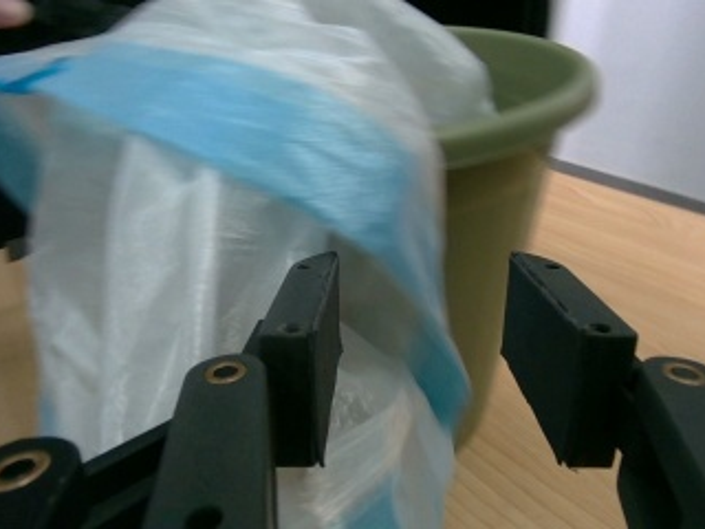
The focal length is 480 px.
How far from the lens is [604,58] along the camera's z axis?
1.626 meters

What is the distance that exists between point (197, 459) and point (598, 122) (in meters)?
1.994

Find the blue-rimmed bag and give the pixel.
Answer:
(170, 221)

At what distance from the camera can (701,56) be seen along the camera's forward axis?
1.421 meters

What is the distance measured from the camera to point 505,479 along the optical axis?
251 millimetres

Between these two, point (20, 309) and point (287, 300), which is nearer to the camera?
point (287, 300)

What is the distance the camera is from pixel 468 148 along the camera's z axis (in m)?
0.145

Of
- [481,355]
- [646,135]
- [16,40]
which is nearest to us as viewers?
[481,355]

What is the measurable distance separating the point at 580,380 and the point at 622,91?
191.1cm

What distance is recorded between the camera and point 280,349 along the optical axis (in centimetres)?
7.1

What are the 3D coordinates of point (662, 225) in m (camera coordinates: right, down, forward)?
(0.302, -0.038, 0.446)

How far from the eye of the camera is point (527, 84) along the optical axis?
23.8 cm

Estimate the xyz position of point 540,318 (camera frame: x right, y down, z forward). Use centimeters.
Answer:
(3.3, 1.0, 8.3)

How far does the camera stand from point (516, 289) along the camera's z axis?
9.5cm

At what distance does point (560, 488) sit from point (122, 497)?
9.62 inches

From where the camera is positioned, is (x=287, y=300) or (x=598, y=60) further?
(x=598, y=60)

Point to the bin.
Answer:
(512,100)

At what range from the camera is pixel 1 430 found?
0.310 metres
